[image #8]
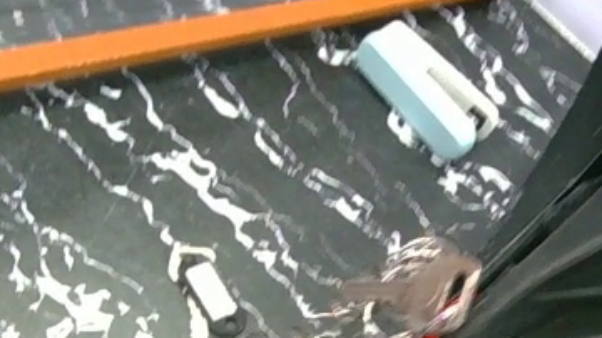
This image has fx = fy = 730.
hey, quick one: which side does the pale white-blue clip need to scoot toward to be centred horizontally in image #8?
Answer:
left
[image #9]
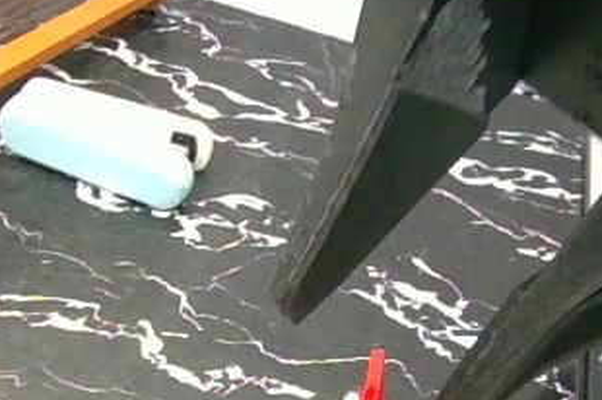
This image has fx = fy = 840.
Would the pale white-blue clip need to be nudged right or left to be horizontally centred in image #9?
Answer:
right
